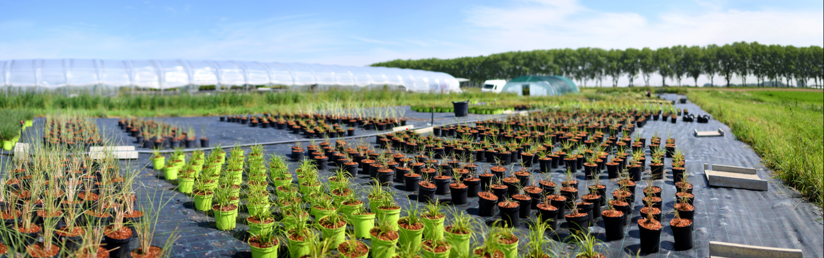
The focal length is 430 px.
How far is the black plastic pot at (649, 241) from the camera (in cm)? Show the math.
Edges: (648, 229), (648, 254)
True size ≈ 19.0 cm
Size in the image = 254 - 229 = 25 px
Depth = focal length * true size / size in the image = 430 * 19.0 / 25 = 326.8 cm
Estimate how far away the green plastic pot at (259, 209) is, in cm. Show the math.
Edges: (247, 207), (270, 206)
True size ≈ 19.7 cm
Size in the image = sqrt((270 - 247)^2 + (207 - 206)^2) = 23 px
Depth = focal length * true size / size in the image = 430 * 19.7 / 23 = 368.3 cm
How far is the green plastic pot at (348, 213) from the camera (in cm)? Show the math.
Edges: (351, 203), (352, 224)
True size ≈ 17.9 cm
Size in the image = sqrt((352 - 351)^2 + (224 - 203)^2) = 21 px
Depth = focal length * true size / size in the image = 430 * 17.9 / 21 = 366.5 cm
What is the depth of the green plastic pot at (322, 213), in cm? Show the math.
Edges: (310, 213), (336, 213)
True size ≈ 21.7 cm
Size in the image = 336 - 310 = 26 px
Depth = focal length * true size / size in the image = 430 * 21.7 / 26 = 358.9 cm
